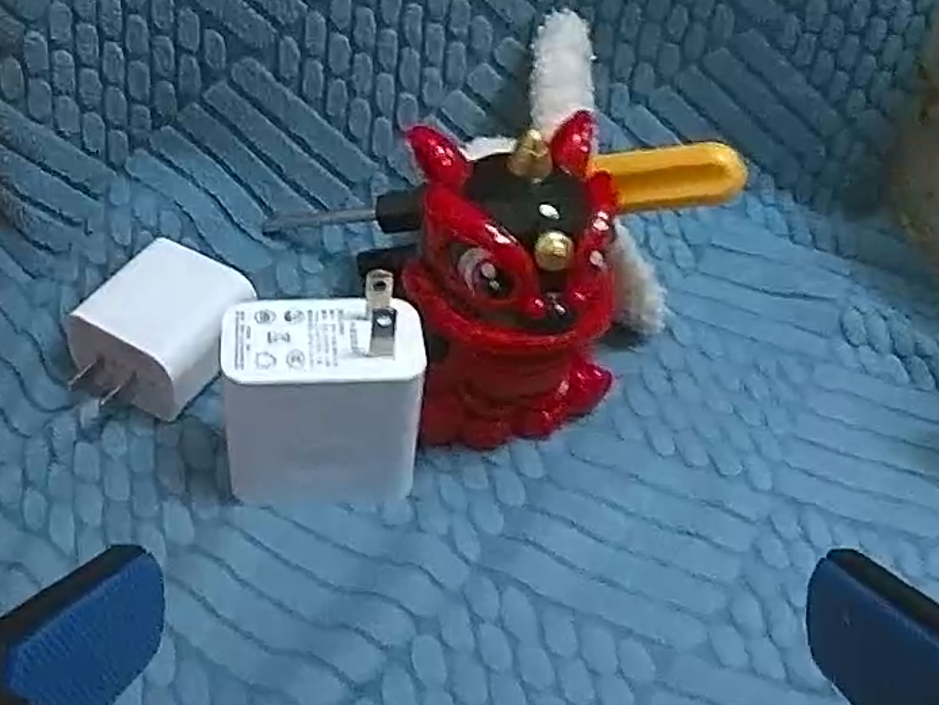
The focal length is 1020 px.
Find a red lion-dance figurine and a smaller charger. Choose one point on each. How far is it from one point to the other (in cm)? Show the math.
Red lion-dance figurine: pixel (508, 275), depth ≈ 26.4 cm
Smaller charger: pixel (321, 380), depth ≈ 25.8 cm
Offset across the image ≈ 5.5 cm
Depth offset = 26.4 − 25.8 = 0.6 cm
Straight-line distance = √(offset across the image² + depth offset²) = √(5.5² + 0.6²) = 5.5 cm
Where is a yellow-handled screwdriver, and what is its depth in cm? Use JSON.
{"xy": [667, 178], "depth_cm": 28.9}
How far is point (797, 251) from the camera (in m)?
0.397
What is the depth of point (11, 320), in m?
0.310
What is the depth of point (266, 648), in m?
0.253
